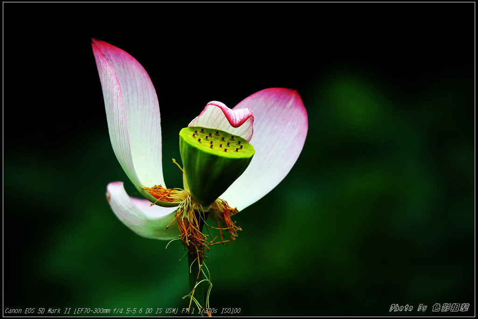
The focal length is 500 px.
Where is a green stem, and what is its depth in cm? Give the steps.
Position in the image: (195, 272)
Edge pixels: (196, 314), (198, 212)
Size in pixels = sqrt((198 - 196)^2 + (314 - 212)^2) = 102 px
True size ≈ 5.6 cm
Depth = focal length * true size / size in pixels = 500 * 5.6 / 102 = 27.5 cm
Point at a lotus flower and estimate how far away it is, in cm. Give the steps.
Position in the image: (144, 142)
Edge pixels: (109, 134), (300, 150)
Size in pixels = sqrt((300 - 109)^2 + (150 - 134)^2) = 192 px
True size ≈ 10.9 cm
Depth = focal length * true size / size in pixels = 500 * 10.9 / 192 = 28.4 cm
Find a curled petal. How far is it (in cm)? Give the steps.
Position in the image: (130, 113)
Edge pixels: (110, 44), (151, 185)
Size in pixels = sqrt((151 - 110)^2 + (185 - 44)^2) = 147 px
True size ≈ 8.1 cm
Depth = focal length * true size / size in pixels = 500 * 8.1 / 147 = 27.6 cm
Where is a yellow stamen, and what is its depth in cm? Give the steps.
Position in the image: (166, 194)
Edge pixels: (139, 187), (188, 195)
Size in pixels = sqrt((188 - 139)^2 + (195 - 187)^2) = 50 px
True size ≈ 2.9 cm
Depth = focal length * true size / size in pixels = 500 * 2.9 / 50 = 29.0 cm
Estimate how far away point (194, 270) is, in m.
0.275
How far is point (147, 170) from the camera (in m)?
0.284
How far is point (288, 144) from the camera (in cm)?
29.9
